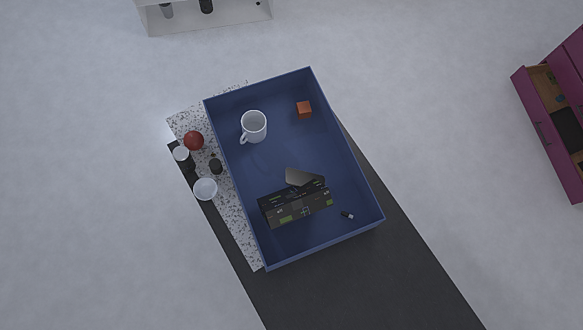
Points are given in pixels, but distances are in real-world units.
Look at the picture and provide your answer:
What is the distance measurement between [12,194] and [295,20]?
1781mm

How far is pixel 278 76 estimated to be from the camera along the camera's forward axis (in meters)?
1.362

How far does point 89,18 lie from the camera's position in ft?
7.433

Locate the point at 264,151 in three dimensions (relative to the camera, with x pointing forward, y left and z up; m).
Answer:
(1.386, 0.097, 0.048)

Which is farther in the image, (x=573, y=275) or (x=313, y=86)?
(x=573, y=275)

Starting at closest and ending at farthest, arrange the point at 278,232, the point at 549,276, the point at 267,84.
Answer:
the point at 278,232 < the point at 267,84 < the point at 549,276

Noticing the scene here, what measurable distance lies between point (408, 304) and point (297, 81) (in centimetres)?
86.1

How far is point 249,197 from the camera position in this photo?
1.324m

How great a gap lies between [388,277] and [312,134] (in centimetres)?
55.8

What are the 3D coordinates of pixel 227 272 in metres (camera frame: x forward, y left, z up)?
(1.815, 0.302, -0.505)

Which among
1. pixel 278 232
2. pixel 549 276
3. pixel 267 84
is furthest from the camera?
pixel 549 276

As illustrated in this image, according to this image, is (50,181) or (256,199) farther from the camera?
(50,181)

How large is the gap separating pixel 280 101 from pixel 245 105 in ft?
0.444

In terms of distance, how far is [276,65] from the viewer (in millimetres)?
2229

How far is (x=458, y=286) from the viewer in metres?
1.858

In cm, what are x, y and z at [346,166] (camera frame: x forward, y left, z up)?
(138.3, -19.6, -0.6)

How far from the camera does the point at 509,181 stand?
2065mm

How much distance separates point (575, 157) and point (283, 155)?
5.725 ft

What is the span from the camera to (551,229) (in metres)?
1.986

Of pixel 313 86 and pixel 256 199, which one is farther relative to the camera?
pixel 313 86

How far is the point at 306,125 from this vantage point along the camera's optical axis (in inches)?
56.39

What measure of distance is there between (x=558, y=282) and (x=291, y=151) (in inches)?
60.37

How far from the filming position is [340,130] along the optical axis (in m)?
1.307
